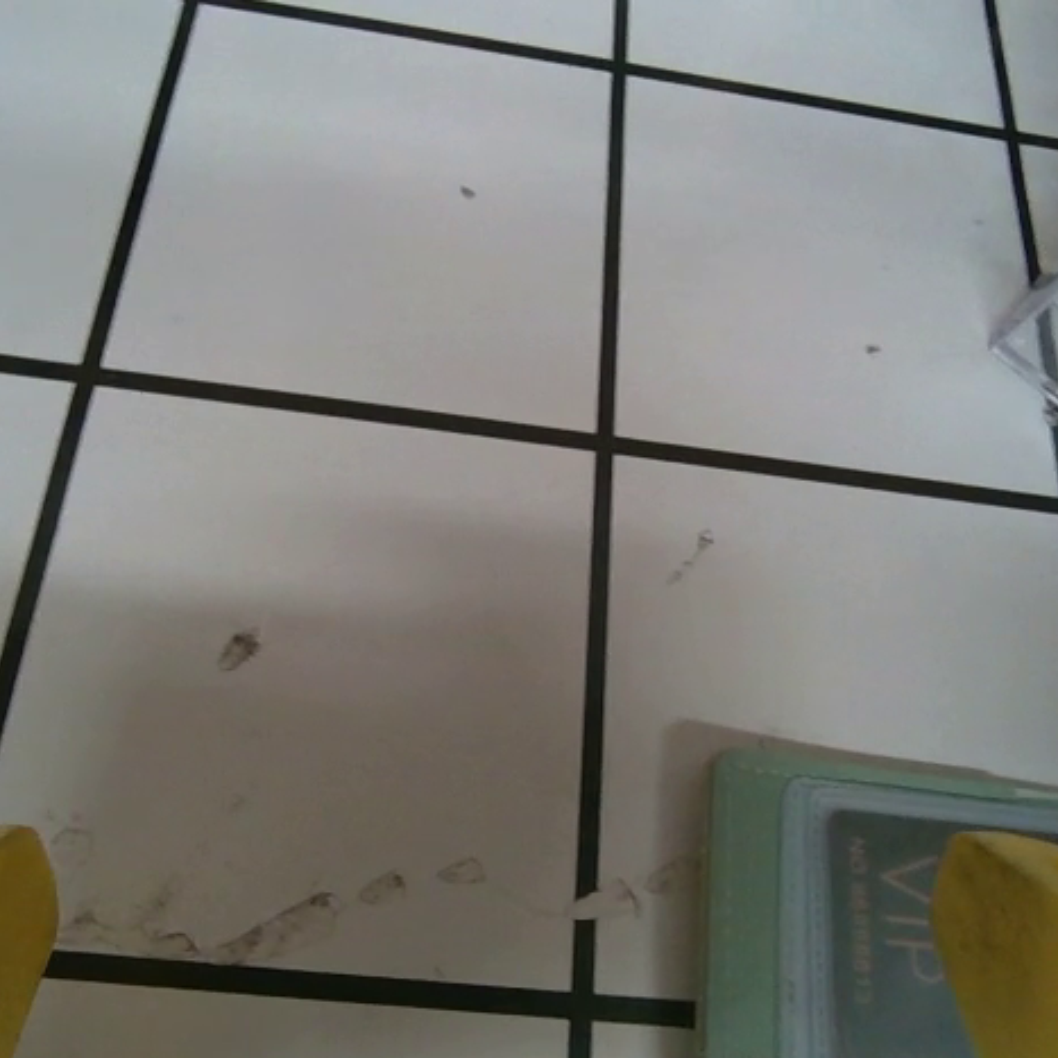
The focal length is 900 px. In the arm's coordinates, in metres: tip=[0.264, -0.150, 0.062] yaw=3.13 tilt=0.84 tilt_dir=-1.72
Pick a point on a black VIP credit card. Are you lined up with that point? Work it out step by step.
Black VIP credit card: pixel (896, 1013)
Going straight down, the gripper lands at: (438, 880)
Offset right in the picture: about 0.071 m
Offset up in the picture: about -0.020 m
Picture right, in the arm's axes = (cos(yaw), sin(yaw)) = (cos(3.13), sin(3.13)) = (-1.000, 0.012)
Picture up, in the arm's axes = (-sin(yaw), cos(yaw)) = (-0.012, -1.000)
Move = offset right * picture right + offset up * picture up = 0.071 * (-1.000, 0.012) + (-0.020) * (-0.012, -1.000) = (-0.071, 0.021) m
Target = tip + move = (0.264, -0.150) + (-0.071, 0.021) = (0.193, -0.129) m
Length of the move = sqrt((-0.071)^2 + 0.021^2) = 0.074 m
Lined up (within 0.02 m)? 0.074 >= 0.02, so no
